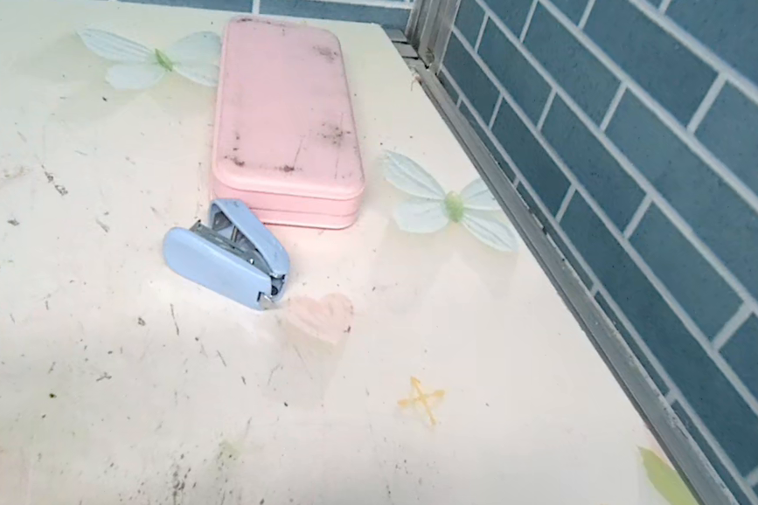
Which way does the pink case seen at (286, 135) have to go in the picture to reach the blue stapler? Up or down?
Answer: down
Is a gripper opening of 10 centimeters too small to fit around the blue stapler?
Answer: No.
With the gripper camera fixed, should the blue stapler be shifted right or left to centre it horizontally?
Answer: right
